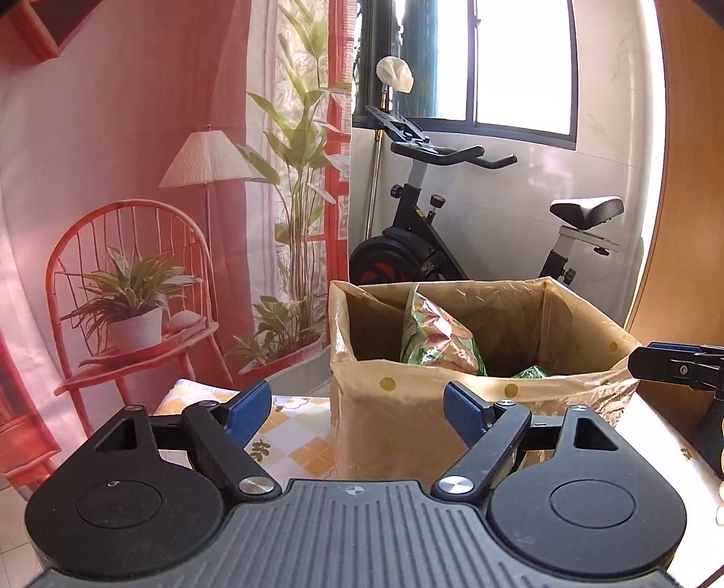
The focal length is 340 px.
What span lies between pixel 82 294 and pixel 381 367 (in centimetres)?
64.3

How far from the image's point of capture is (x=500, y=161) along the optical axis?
42.78 inches

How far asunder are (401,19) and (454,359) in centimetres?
187.3

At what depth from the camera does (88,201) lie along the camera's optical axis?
47.2cm

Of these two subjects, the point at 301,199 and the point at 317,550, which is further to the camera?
the point at 301,199

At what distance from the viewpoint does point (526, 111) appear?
1123 millimetres

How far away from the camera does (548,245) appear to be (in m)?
1.112

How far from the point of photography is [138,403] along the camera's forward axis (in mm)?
674

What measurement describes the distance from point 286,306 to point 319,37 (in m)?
0.807

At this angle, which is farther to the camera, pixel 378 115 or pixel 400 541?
pixel 378 115

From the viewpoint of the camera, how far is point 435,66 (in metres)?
1.313

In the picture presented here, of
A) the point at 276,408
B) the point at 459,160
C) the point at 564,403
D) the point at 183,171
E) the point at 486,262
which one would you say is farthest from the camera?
the point at 486,262

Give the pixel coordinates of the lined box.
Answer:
[400,429]

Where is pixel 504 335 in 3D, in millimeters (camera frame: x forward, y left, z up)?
(420, -197, -39)

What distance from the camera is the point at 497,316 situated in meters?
0.409

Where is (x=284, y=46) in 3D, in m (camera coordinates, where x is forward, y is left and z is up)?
(0.666, 0.184, 0.667)

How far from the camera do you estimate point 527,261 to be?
119.4 centimetres

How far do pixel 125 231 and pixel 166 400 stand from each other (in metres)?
0.349
